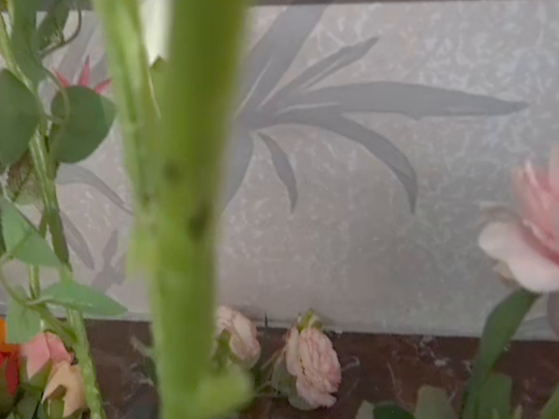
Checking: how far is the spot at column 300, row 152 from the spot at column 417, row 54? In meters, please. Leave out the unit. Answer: 0.147
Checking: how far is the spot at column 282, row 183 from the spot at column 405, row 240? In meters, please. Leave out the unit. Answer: 0.147
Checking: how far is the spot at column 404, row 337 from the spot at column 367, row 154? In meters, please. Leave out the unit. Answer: 0.199
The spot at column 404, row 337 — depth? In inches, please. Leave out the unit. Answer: 27.1
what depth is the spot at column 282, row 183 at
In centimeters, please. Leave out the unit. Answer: 63.1
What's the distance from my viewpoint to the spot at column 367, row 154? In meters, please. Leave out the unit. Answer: 0.617
